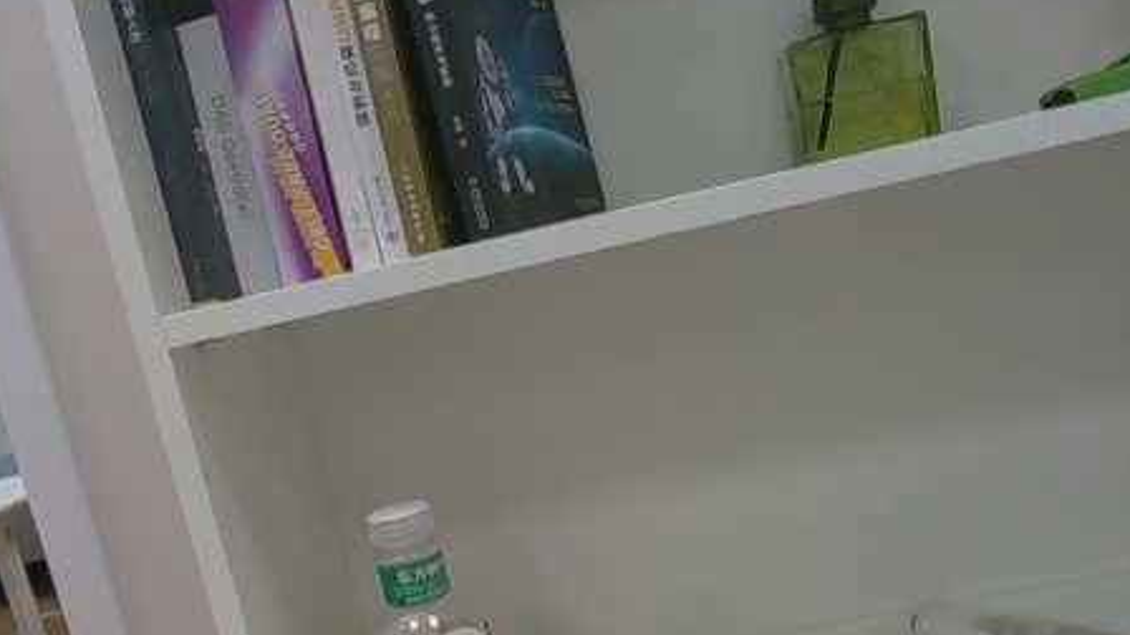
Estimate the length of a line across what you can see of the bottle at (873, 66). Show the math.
Physical size ≈ 9.3 cm
Opposite edges: (787, 78), (932, 59)
Apparent size = √((932 - 787)² + (78 - 59)²) = 146 px
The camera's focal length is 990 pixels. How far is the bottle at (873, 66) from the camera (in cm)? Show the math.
Depth = focal length × physical size / apparent size = 990 × 9.3 / 146 = 63.1 cm
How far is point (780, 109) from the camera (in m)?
0.699
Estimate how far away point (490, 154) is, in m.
0.558
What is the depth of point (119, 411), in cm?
80.5
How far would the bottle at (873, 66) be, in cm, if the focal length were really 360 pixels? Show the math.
Depth = focal length × physical size / apparent size = 360 × 9.3 / 146 = 22.9 cm
